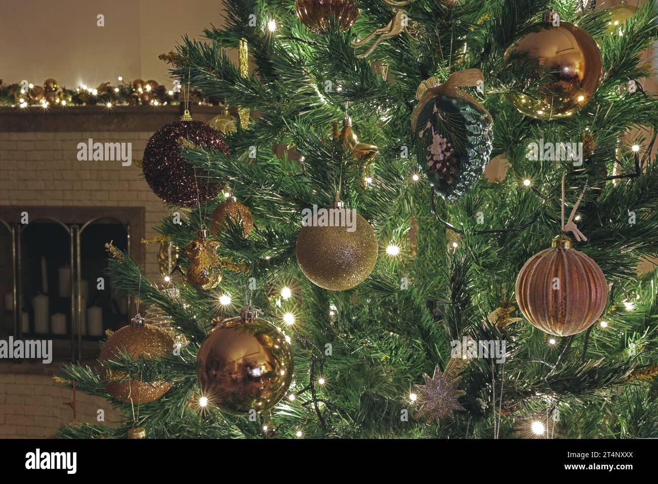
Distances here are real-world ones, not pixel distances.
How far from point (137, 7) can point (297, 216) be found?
2953 mm

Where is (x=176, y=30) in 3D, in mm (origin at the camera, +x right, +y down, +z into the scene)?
(-887, -1236, 3490)

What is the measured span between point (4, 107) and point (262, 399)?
322cm

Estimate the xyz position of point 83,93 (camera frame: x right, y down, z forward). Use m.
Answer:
(-1.35, -0.82, 3.29)

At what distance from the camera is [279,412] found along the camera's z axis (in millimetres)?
1049

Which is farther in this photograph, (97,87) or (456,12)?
(97,87)

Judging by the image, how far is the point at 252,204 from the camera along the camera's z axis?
3.86 feet

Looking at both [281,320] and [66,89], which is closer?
[281,320]

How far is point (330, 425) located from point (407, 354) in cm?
19

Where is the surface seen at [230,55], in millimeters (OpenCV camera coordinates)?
(-553, -1042, 3342)

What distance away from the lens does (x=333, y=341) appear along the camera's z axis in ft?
3.30

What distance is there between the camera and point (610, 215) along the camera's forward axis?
0.88 m

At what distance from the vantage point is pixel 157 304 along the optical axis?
42.9 inches

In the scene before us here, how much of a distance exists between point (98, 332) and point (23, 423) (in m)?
0.68

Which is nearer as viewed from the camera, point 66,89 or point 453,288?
point 453,288

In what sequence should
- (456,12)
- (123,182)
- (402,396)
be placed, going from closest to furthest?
1. (456,12)
2. (402,396)
3. (123,182)

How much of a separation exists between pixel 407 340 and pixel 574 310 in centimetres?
29

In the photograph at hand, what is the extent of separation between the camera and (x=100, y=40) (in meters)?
3.46

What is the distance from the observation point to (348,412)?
102cm

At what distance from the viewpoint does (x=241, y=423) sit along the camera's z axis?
105cm

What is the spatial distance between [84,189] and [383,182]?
9.26 feet

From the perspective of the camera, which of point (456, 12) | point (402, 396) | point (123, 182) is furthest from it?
point (123, 182)
